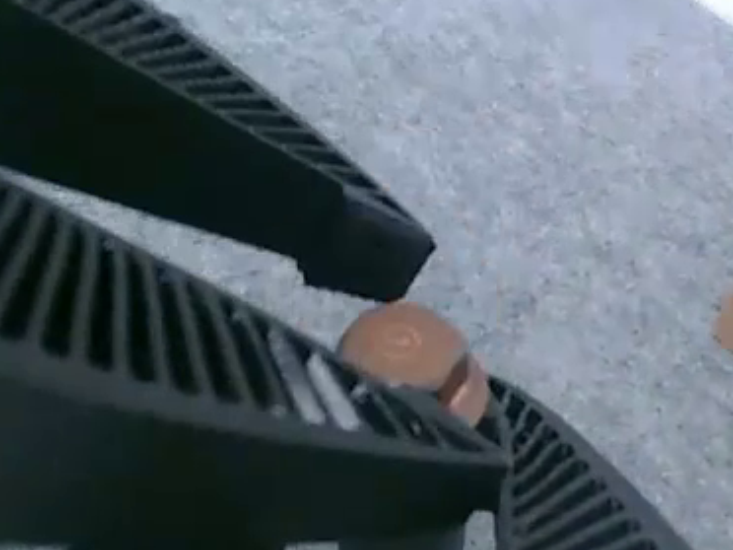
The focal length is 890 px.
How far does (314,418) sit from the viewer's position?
8.7 cm

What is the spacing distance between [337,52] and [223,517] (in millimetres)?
352

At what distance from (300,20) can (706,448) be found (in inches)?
10.53

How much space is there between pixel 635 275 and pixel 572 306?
36 mm

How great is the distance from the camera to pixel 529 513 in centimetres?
10.0

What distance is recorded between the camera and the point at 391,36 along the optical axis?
43.1cm

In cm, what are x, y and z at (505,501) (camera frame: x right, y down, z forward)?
(1.6, 2.6, 10.3)

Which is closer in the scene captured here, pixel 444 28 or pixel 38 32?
pixel 38 32

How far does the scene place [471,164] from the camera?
38.0cm

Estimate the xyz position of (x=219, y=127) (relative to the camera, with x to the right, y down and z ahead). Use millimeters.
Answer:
(-16, -17, 100)

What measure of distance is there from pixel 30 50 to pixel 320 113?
29.1cm

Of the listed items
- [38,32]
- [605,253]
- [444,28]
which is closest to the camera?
[38,32]

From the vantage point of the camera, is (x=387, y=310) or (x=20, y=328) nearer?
(x=20, y=328)

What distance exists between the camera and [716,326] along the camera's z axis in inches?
13.19

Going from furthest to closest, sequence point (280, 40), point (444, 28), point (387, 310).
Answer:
point (444, 28)
point (280, 40)
point (387, 310)

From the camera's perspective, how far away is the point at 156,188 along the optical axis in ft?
0.354

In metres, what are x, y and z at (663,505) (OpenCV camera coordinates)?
(0.096, 0.075, 0.284)

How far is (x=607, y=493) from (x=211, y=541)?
0.043 m

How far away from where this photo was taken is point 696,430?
306 millimetres

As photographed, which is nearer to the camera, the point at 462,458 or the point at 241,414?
the point at 241,414

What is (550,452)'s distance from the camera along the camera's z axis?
0.110 meters

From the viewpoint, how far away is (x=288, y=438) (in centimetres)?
8.2

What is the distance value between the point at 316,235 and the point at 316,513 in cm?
3.7
